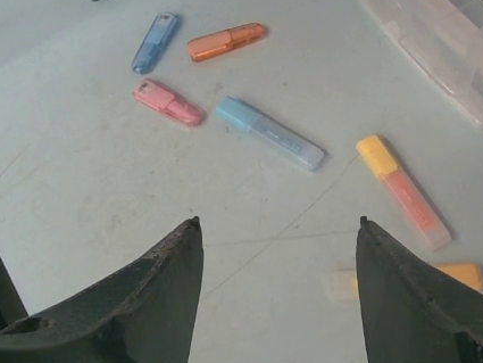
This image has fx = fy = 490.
Query: Left or right: which way does the pink highlighter at pixel (150, 92) travel to reach the orange highlighter at pixel (371, 147) in this shot?
[a] left
[b] right
Result: [b] right
Query: The pink highlighter at pixel (150, 92) doesn't move. Which direction in the frame, up or down, does the orange highlighter at pixel (371, 147) have to travel to reach it?
[a] down
[b] up
Result: [b] up
